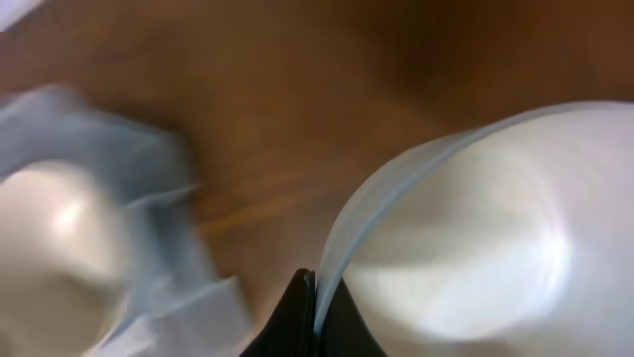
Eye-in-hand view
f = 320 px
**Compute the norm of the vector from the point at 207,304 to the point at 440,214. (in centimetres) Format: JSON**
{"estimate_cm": 31.0}

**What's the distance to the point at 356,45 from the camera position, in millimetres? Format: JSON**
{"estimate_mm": 291}

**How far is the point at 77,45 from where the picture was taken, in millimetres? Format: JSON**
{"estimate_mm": 375}

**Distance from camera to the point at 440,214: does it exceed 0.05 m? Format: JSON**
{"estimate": true}

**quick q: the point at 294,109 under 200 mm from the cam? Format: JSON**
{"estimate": false}

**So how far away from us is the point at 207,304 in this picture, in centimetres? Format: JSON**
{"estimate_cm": 34.5}

